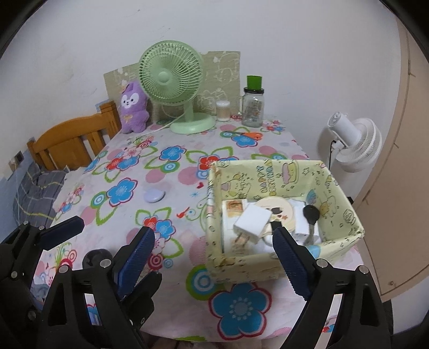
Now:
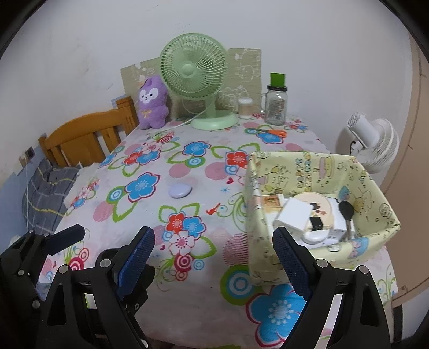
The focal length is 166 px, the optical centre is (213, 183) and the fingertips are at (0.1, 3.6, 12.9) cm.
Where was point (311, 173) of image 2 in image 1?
[274, 179]
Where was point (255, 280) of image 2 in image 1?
[213, 279]
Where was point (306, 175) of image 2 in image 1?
[268, 180]
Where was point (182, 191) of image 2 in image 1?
[156, 196]
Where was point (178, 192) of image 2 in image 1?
[153, 197]
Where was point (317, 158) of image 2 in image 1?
[280, 165]
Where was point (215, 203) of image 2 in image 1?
[185, 207]
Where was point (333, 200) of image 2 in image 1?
[300, 203]
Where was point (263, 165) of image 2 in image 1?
[224, 173]
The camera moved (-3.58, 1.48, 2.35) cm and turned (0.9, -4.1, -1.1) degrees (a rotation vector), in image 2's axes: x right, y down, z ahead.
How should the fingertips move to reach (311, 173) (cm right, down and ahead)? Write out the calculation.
In image 1: (274, 179)
Lens distortion: too large to triangulate
Estimated depth: about 22.7 cm
Right of the camera: about 15.5 cm
Down from the camera: about -1.6 cm
Offset = (right, down, depth) - fingertips = (15.5, -1.6, 22.7) - (0.1, 3.6, 12.9) = (15.4, -5.2, 9.8) cm
If I closed now, would that point be between the fingertips? no
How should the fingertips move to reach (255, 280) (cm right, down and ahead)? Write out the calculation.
In image 1: (213, 279)
Lens distortion: too large to triangulate
Estimated depth: about 15.9 cm
Right of the camera: about 4.7 cm
Down from the camera: about 10.8 cm
Offset = (right, down, depth) - fingertips = (4.7, 10.8, 15.9) - (0.1, 3.6, 12.9) = (4.6, 7.2, 3.0) cm
If I closed now, would that point be between the fingertips? no
